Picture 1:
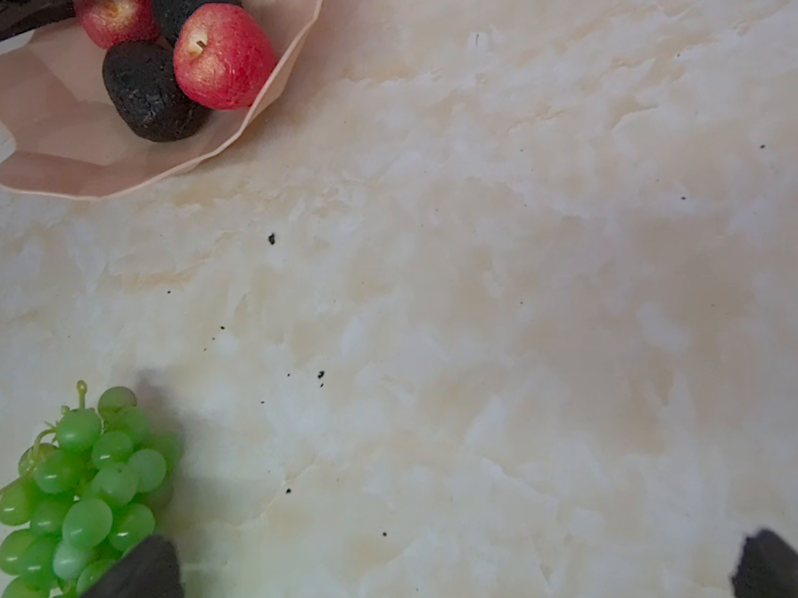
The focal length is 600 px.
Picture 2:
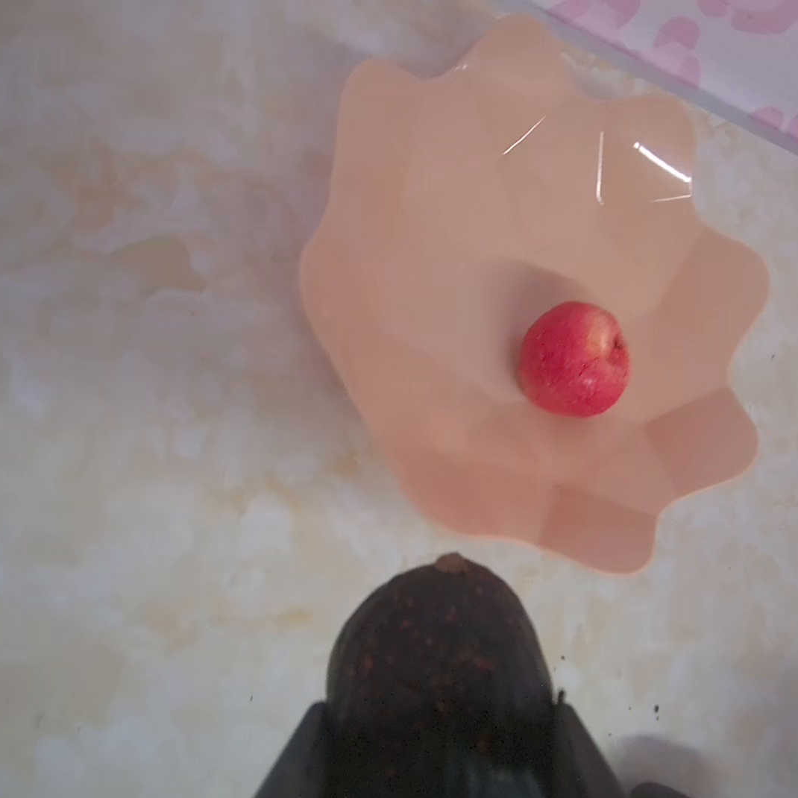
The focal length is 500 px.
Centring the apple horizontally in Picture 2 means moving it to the left.
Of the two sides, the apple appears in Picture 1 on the left.
